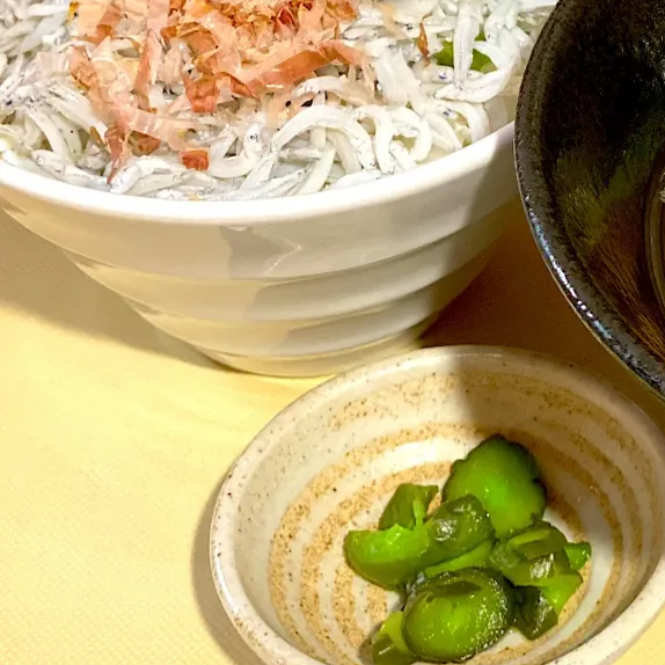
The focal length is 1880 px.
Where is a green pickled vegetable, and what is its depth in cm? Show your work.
Position in the image: (416, 539)
Edges: (350, 564), (486, 513)
Size in the image = sqrt((486 - 350)**2 + (564 - 513)**2) = 145 px
Actual size ~ 2.8 cm
Distance = focal length * actual size / size in the image = 1880 * 2.8 / 145 = 36.3 cm
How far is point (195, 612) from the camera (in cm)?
37.0
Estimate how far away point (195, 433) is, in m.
0.404
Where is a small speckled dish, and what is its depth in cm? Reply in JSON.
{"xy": [422, 444], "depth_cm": 38.9}
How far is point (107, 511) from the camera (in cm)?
38.9
